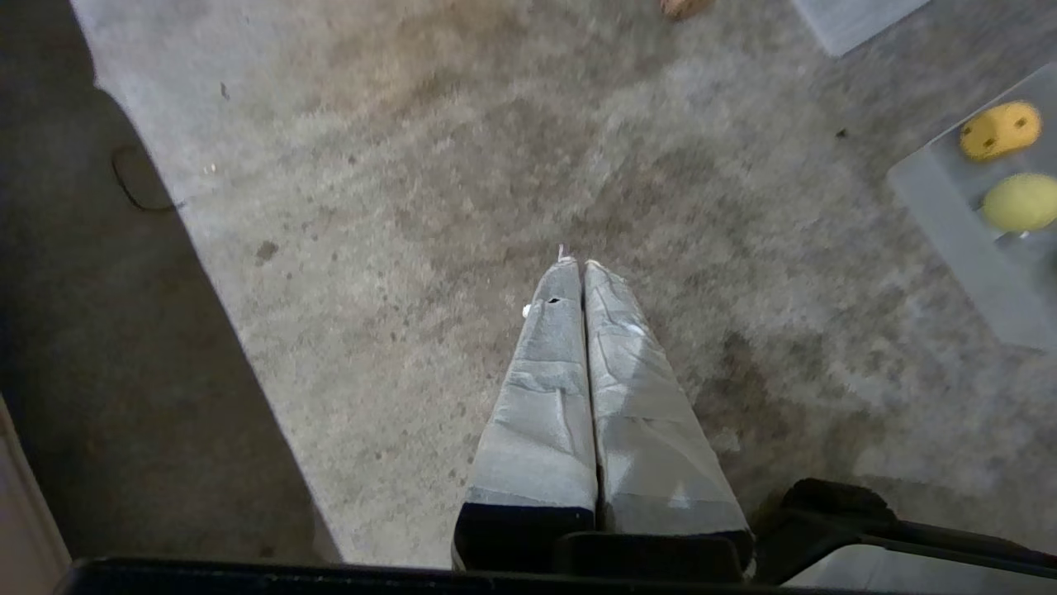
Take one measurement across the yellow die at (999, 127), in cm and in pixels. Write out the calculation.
Actual size ≈ 5.4 cm
Edge pixels: (992, 107), (1008, 153)
Apparent size = √((1008 − 992)² + (153 − 107)²) = 49 px
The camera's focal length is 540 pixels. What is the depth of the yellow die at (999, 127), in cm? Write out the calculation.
Depth = focal length × actual size ÷ apparent size = 540 × 5.4 ÷ 49 = 59.5 cm
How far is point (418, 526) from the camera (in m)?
0.583
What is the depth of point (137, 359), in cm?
58.3
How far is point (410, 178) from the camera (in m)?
0.612
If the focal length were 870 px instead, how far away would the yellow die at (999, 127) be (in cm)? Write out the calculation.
Depth = focal length × actual size ÷ apparent size = 870 × 5.4 ÷ 49 = 95.9 cm
